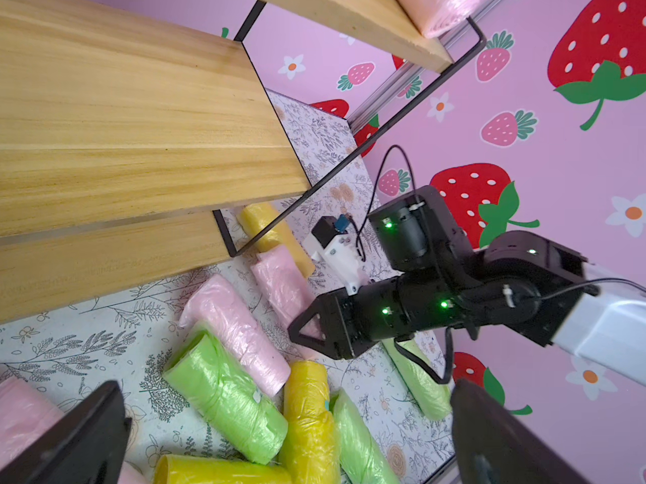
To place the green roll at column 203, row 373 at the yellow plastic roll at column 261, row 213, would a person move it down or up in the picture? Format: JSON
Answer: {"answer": "up"}
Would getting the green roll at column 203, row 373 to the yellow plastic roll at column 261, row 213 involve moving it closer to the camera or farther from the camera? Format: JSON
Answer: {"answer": "farther"}
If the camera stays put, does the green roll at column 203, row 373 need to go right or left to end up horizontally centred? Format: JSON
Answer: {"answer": "right"}
